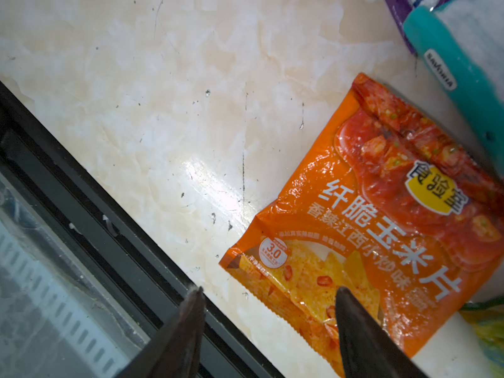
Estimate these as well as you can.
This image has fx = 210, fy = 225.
Shifting the orange snack packet at <389, 219> which way, left or right in the camera view, would widen the horizontal gap between it and the teal packet at <498, 50>?
Left.
Cutting the print down the middle and keeping only the right piece, would you still have most of the orange snack packet at <389, 219>?
Yes.
Which side of the teal packet at <498, 50> would you tap to send it toward the middle of the picture, right or left?
Right.
To crop the orange snack packet at <389, 219> out of the photo while keeping the teal packet at <498, 50>, which edge should you trim from: top or bottom?
Bottom.
